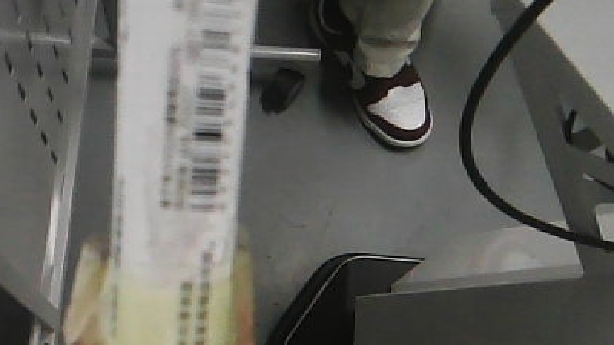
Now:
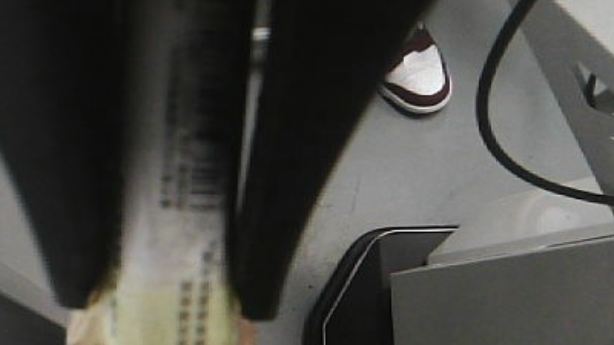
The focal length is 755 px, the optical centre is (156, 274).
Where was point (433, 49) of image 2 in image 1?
[418, 86]
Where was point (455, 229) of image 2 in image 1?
[421, 261]
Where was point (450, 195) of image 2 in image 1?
[420, 228]
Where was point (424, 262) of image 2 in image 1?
[389, 289]
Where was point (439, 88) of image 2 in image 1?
[420, 124]
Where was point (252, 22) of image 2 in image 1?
moved
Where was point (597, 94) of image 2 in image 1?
[576, 132]
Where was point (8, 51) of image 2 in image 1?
moved
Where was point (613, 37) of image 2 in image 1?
[597, 75]
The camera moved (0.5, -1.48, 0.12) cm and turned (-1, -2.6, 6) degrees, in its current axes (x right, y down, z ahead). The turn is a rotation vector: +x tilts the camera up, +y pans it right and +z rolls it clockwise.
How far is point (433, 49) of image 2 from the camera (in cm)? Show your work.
Match in image 1: (418, 86)
Lens distortion: small
Without the rotation = (418, 86) rotated by (1, 2.6, -6) degrees = (436, 40)
Disparity in y = 40 − 49 = -9 px, too small to triangulate
Depth ≈ 107.6 cm
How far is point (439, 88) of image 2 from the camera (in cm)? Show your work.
Match in image 1: (420, 124)
Lens distortion: small
Without the rotation = (420, 124) rotated by (1, 2.6, -6) degrees = (442, 78)
Disparity in y = 78 − 88 = -10 px
Pixels from centre = 78 − 274 = -196 px
Depth = (focal length × move down − pixels from centre × move ahead) ÷ disparity = (755 × (-1.48) − (-196) × 0.12) ÷ (-10) = (-1117.4 − (-23.52)) ÷ (-10) = -1093.88 ÷ (-10) = 109.4 cm
